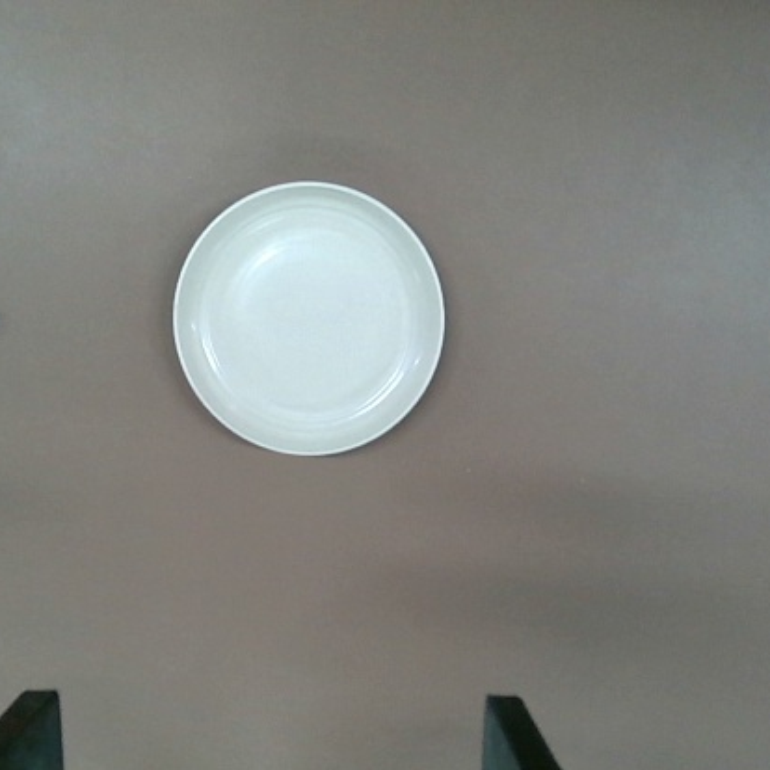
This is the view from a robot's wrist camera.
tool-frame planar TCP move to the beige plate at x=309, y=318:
Right by 2 millimetres, up by 113 millimetres
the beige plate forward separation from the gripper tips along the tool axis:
399 millimetres
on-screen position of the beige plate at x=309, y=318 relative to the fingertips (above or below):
Above
